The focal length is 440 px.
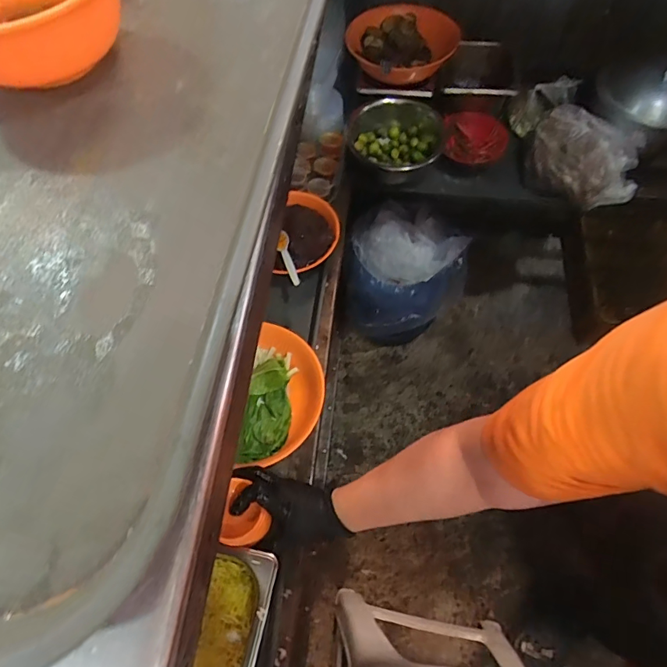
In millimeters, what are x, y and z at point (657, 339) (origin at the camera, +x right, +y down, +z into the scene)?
(185, 3, 253)

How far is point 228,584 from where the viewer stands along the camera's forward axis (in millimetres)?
530

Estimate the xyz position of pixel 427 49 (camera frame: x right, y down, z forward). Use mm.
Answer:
(207, -627, 976)

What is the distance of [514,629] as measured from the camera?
3.161 feet

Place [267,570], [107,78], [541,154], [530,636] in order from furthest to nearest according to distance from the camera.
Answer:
[530,636]
[541,154]
[267,570]
[107,78]

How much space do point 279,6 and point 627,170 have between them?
889 mm

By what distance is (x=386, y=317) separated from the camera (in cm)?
107.6

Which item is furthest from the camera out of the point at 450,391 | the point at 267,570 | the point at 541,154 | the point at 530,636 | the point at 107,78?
the point at 450,391

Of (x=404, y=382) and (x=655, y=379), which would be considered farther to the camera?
(x=404, y=382)

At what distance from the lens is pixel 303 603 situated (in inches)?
38.85

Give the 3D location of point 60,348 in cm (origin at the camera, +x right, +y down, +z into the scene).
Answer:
(-10.4, 0.6, 16.9)

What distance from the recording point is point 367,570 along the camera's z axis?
3.391 feet

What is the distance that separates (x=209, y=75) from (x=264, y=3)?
77 millimetres

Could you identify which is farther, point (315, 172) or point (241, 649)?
point (315, 172)

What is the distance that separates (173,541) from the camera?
145mm

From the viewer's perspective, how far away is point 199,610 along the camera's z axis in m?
0.16

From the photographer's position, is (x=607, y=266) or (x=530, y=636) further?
(x=607, y=266)

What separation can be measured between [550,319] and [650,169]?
434mm

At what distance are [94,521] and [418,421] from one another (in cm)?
107.5

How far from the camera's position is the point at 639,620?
3.055ft

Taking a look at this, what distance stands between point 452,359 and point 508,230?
43.1cm

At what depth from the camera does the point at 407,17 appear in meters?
0.92

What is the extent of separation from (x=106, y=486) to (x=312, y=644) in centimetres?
102.0
